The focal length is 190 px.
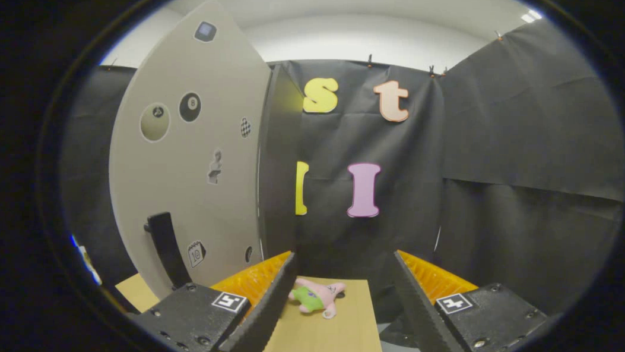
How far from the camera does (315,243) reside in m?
0.99

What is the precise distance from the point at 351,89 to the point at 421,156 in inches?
21.68

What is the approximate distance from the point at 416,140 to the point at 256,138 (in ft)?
2.66

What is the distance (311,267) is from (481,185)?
99.9 centimetres

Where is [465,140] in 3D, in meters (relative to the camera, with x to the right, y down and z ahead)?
(0.692, -0.203, 0.679)

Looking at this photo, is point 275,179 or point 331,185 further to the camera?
point 331,185

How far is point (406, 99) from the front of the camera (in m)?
0.88

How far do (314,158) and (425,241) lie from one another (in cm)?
80.3

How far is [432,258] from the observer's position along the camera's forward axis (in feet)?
2.87

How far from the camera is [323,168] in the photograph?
0.97 m

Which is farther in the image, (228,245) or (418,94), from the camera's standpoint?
(418,94)

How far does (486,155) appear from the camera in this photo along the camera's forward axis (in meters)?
0.54

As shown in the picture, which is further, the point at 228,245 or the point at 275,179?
the point at 275,179

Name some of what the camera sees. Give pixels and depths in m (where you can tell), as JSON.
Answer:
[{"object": "small pink star-shaped plush toy", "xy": [317, 297], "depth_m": 0.590}, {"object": "black upright handle", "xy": [165, 249]}, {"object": "shoe cabinet", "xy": [278, 160], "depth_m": 0.553}]

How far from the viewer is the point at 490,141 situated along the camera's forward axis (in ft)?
1.69

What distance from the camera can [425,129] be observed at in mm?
882

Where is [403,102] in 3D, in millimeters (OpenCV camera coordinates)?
(464, -458, 885)

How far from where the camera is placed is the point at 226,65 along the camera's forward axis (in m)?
0.28
